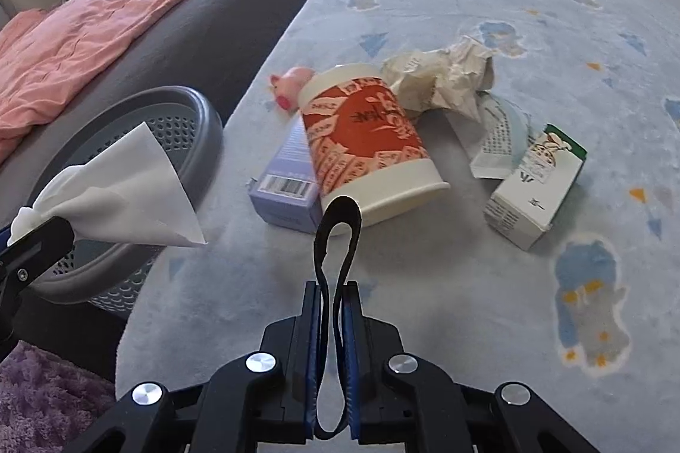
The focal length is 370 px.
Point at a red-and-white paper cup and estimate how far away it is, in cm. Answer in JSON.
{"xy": [367, 153], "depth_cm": 17.2}
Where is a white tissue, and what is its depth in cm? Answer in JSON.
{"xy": [127, 195], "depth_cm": 14.3}
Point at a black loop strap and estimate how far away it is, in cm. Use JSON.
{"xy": [341, 211], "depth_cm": 12.4}
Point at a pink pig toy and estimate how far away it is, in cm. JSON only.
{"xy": [288, 85], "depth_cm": 30.4}
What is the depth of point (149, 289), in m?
0.23
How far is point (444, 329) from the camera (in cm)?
18.1
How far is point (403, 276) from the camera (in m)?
0.20
